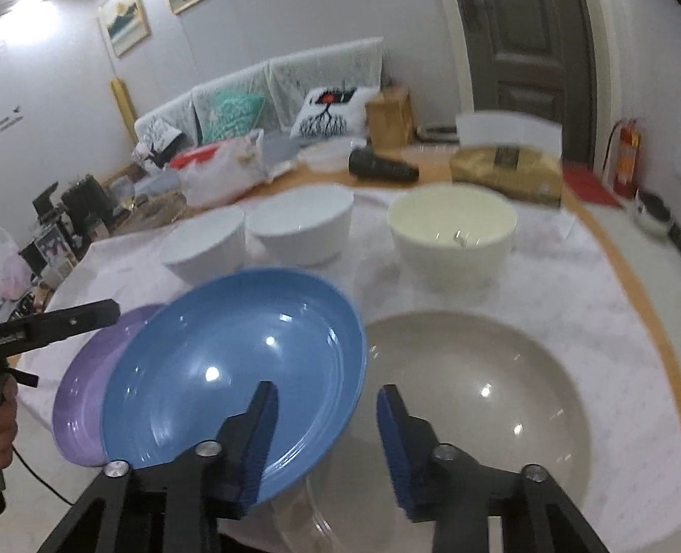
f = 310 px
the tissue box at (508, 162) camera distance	34.3 centimetres
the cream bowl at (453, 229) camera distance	31.7 centimetres
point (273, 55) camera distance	150.6 centimetres
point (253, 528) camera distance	14.2 centimetres
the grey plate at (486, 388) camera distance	18.5 centimetres
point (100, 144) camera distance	164.6 centimetres
